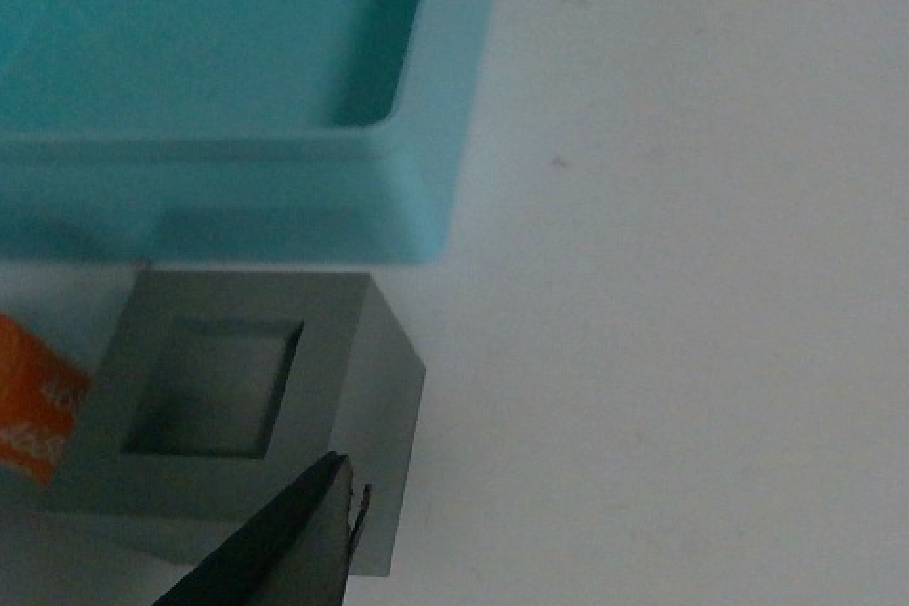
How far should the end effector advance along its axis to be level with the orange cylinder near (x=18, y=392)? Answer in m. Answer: 0.138 metres
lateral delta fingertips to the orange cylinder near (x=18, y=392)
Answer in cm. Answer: left: 20.5 centimetres
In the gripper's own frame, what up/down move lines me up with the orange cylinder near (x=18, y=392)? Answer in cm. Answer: down: 9.7 centimetres
